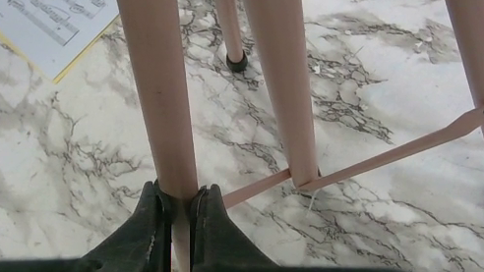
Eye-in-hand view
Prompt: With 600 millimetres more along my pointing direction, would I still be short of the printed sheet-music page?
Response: No

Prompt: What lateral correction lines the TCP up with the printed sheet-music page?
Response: From here, 191 millimetres to the left.

